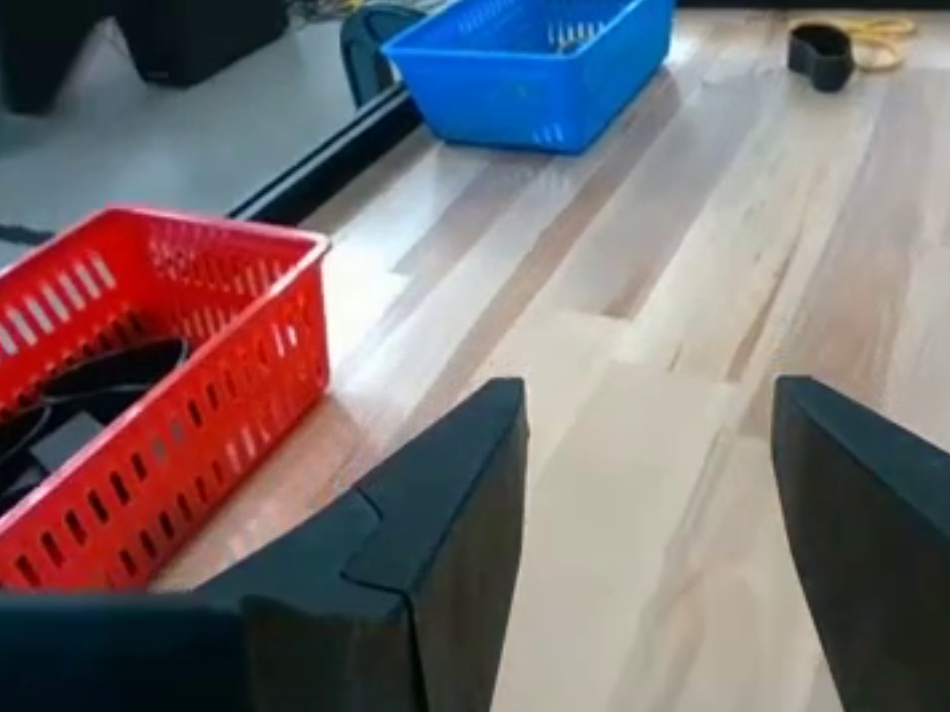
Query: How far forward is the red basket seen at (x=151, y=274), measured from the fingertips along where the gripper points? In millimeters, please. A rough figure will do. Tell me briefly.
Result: Around 211 mm to go.
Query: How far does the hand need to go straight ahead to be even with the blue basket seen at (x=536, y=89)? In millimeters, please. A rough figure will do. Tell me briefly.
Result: 319 mm.
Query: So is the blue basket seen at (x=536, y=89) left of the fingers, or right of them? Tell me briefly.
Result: From what I can see, left.
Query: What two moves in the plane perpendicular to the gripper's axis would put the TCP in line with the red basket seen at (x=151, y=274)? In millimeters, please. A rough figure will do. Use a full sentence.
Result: Move the gripper 174 mm to the left and 58 mm down.
